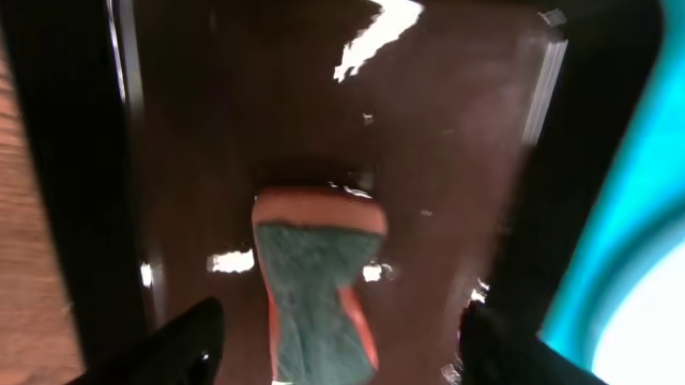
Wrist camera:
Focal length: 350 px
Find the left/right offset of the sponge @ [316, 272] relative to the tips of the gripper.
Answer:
Left: 1.0 centimeters
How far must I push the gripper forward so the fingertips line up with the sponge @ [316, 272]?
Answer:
4.1 centimeters
